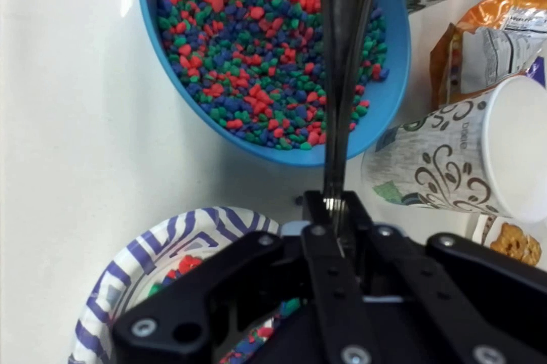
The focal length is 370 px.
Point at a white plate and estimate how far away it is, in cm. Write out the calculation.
Location: (104, 298)
Endpoints: (74, 336), (243, 208)
Span in the image = √((243 - 74)² + (336 - 208)²) = 212 px
True span ≈ 10.5 cm
Distance = focal length · true span / span in the image = 370 · 10.5 / 212 = 18.3 cm
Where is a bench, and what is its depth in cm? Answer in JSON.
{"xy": [62, 166], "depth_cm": 20.6}
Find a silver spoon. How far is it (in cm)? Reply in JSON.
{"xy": [340, 101], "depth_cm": 15.0}
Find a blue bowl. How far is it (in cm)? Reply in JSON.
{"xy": [380, 109], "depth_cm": 24.1}
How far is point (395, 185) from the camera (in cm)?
27.7
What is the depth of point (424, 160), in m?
0.246
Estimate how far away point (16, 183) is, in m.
0.196
